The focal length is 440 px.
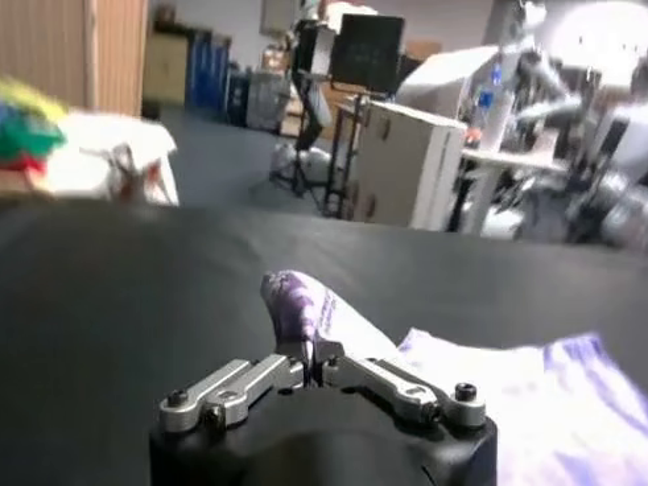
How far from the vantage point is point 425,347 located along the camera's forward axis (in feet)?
1.14

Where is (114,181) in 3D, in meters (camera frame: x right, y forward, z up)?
(-0.336, 0.669, 0.098)

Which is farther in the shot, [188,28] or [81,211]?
[188,28]

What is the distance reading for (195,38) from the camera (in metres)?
6.72

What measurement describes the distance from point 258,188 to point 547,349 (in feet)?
10.39

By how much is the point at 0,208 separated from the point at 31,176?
0.07 m

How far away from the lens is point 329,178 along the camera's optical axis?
3448 millimetres

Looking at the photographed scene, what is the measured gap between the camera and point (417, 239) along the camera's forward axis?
579mm

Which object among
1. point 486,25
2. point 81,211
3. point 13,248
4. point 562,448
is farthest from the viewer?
point 486,25

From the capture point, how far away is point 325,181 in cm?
376.4

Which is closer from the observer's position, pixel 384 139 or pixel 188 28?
pixel 384 139

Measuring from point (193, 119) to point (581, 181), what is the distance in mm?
5230

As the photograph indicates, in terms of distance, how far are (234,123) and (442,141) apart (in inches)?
206.72

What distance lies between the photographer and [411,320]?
392 mm

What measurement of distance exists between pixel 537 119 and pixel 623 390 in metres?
2.66

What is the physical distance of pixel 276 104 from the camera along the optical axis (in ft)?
18.34

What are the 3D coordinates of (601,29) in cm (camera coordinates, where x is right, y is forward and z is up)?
(367.2, 601.8, 282.9)

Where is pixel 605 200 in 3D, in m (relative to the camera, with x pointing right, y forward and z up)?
(1.031, 1.665, 0.157)

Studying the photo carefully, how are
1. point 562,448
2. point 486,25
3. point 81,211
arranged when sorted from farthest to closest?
point 486,25 > point 81,211 > point 562,448

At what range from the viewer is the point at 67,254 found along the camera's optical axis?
391mm

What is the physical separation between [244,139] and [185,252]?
15.996 ft

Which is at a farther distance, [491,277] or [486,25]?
[486,25]

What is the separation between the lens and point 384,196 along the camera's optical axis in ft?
5.25
